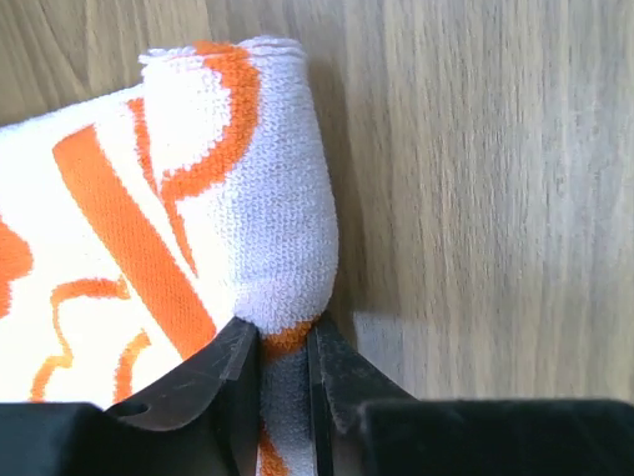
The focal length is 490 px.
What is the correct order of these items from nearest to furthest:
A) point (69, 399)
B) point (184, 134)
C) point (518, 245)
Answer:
point (184, 134) → point (518, 245) → point (69, 399)

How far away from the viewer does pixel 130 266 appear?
15.3 cm

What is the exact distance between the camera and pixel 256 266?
121 mm

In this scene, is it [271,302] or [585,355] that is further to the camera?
[585,355]

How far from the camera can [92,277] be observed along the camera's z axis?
0.162 metres

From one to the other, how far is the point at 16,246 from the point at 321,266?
0.113 metres

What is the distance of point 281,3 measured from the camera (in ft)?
0.433

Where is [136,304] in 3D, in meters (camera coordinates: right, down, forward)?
(-0.060, 0.022, 0.158)

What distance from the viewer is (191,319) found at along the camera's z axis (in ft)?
0.499

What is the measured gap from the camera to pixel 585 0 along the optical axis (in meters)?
0.118

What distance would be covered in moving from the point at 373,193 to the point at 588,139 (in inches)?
2.23

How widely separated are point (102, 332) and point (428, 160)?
123 millimetres

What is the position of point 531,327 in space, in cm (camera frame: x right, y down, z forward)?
(6.4, 2.7, 14.6)

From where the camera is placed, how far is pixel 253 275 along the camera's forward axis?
0.122 m

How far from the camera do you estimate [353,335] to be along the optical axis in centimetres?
15.9

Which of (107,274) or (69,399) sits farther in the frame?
(69,399)

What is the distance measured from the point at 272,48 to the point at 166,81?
27 mm

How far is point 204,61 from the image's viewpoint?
4.53 inches

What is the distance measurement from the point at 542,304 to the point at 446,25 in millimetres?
82

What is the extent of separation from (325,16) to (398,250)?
6.8 centimetres

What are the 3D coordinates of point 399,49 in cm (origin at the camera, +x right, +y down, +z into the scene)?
(2.1, -4.9, 13.0)

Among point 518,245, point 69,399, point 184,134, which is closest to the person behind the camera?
point 184,134

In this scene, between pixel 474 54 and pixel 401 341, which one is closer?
pixel 474 54
